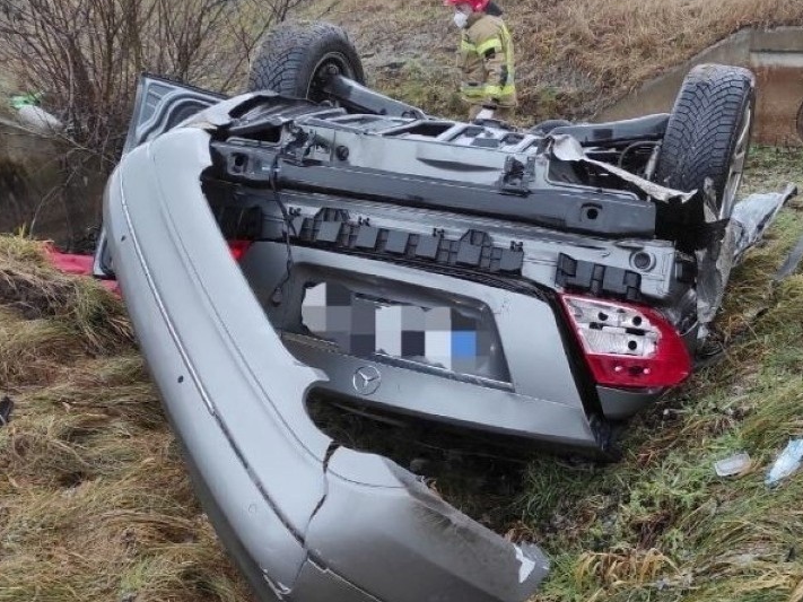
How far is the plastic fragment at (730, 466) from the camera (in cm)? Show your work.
Edges: (714, 470), (751, 460)
True size ≈ 10.8 cm
Size in the image = √((751 - 714)² + (470 - 460)²) = 38 px
Focal length ≈ 860 px
Depth = focal length × true size / size in the image = 860 × 10.8 / 38 = 244.4 cm
